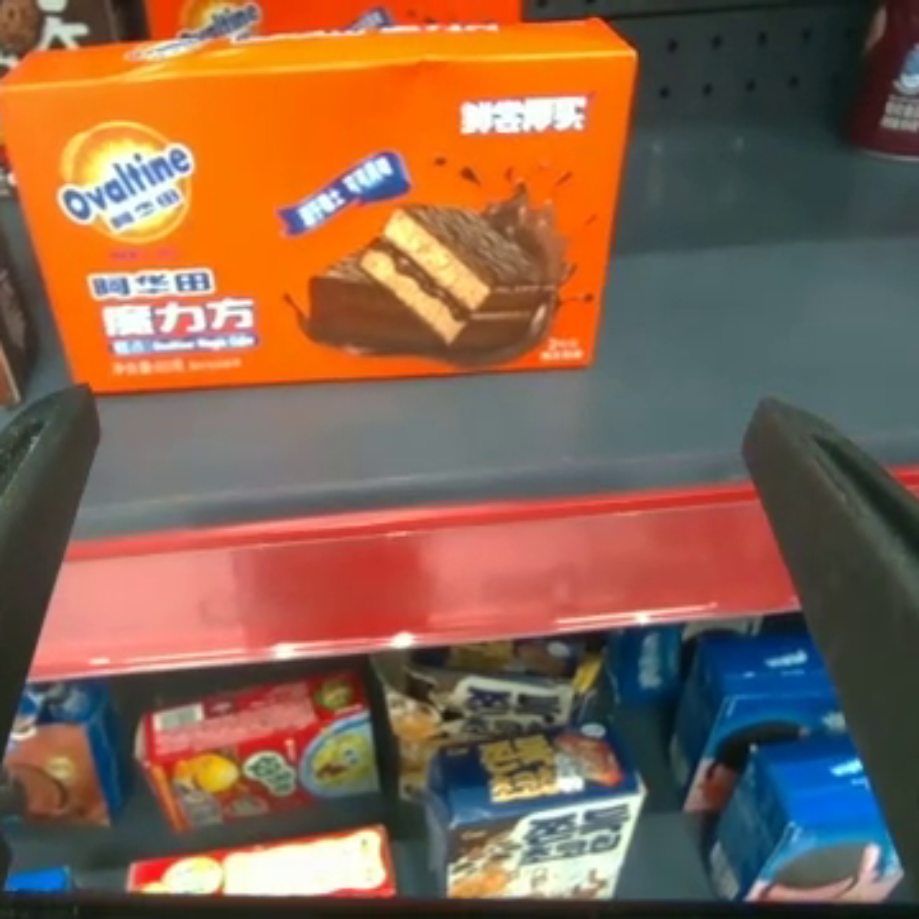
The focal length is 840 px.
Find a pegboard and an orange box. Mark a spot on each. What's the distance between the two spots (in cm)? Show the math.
Pegboard: pixel (739, 54), depth ≈ 45.1 cm
Orange box: pixel (317, 202), depth ≈ 24.6 cm
Offset across the image ≈ 26.2 cm
Depth offset = 45.1 − 24.6 = 20.5 cm
Total distance = √(offset across the image² + depth offset²) = √(26.2² + 20.5²) = 33.3 cm
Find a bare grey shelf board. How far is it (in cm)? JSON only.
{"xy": [841, 279], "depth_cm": 33.0}
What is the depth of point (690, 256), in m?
0.349
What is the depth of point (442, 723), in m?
0.527
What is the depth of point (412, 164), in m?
0.240
